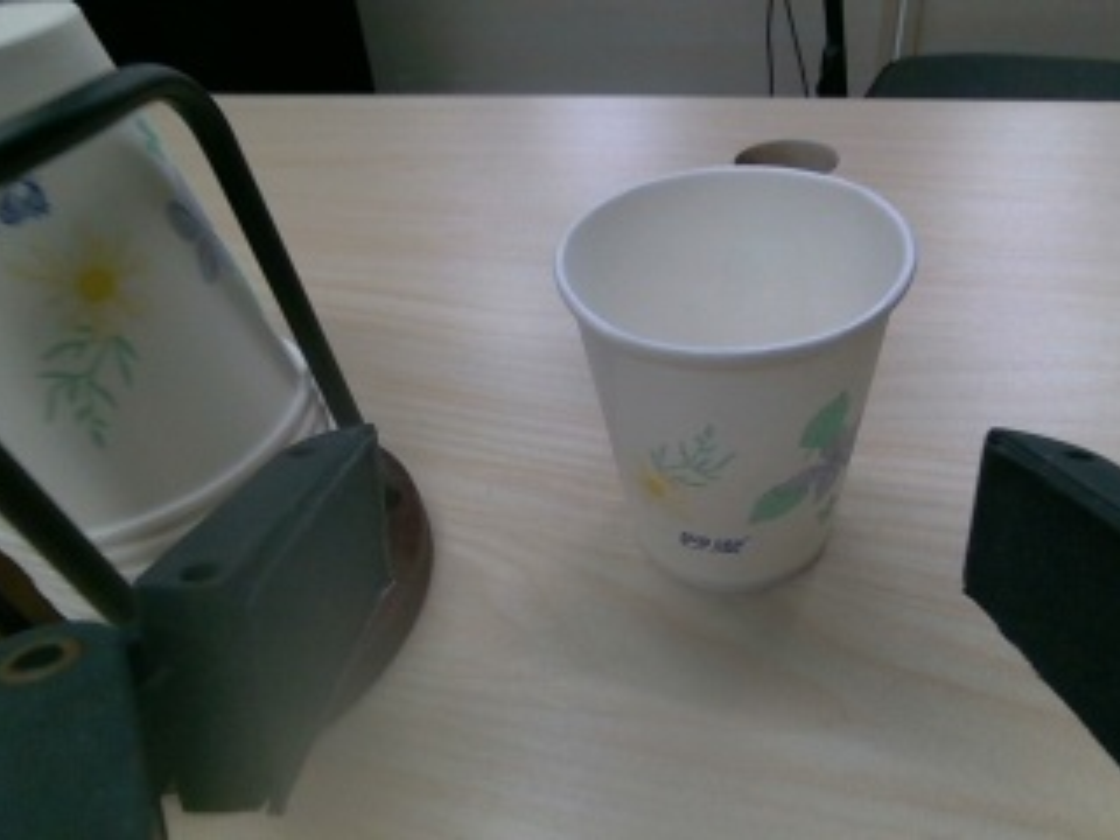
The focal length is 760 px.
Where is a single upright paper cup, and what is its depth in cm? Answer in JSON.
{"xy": [736, 369], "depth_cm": 13.4}
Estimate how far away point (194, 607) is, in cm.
6.2
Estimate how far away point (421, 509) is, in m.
0.210
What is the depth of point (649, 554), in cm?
19.5
